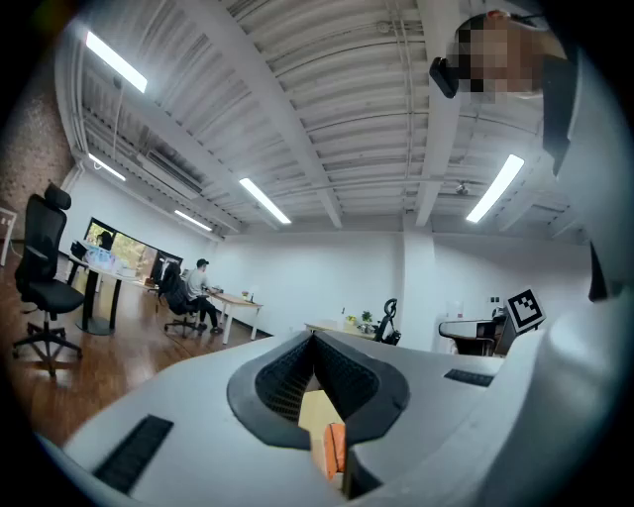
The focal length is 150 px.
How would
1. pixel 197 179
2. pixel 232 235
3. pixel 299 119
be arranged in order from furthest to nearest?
1. pixel 232 235
2. pixel 197 179
3. pixel 299 119

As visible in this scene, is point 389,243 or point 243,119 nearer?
point 243,119

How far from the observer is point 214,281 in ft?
13.601

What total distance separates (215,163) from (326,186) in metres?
1.930

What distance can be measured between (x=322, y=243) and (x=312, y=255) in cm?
34.5

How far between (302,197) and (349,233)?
1.169m

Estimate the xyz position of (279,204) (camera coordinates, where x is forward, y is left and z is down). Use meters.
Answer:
(3.159, 0.766, -1.049)

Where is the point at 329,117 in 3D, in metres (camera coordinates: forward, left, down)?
(1.308, -0.160, -1.479)

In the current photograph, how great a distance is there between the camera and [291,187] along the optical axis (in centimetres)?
259.7

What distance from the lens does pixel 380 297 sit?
240.6cm

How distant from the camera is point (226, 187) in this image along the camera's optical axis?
2353 millimetres

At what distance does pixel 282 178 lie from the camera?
239.2 cm

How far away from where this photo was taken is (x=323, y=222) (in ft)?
10.698

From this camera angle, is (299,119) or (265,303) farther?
(265,303)

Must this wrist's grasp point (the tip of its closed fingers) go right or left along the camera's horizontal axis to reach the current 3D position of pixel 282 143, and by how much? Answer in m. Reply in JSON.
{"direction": "left", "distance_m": 0.433}

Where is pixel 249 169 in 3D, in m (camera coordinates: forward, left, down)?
(2.274, 1.129, -1.422)

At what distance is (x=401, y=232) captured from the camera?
254.4 cm

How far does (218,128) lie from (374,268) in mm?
3327

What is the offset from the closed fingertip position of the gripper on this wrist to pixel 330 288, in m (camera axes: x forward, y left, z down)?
(2.693, -0.290, 0.646)

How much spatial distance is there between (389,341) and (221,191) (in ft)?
13.132

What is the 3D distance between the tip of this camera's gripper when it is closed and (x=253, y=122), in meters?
2.269

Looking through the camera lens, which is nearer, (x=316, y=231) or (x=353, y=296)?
(x=353, y=296)

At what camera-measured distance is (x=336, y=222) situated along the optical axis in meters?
2.908

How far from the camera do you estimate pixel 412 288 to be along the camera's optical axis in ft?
6.973

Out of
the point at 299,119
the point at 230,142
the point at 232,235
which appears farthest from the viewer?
the point at 232,235

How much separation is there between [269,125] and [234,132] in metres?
0.558

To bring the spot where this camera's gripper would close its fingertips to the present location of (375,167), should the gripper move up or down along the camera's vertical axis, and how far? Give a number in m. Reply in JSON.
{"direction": "up", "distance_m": 1.228}
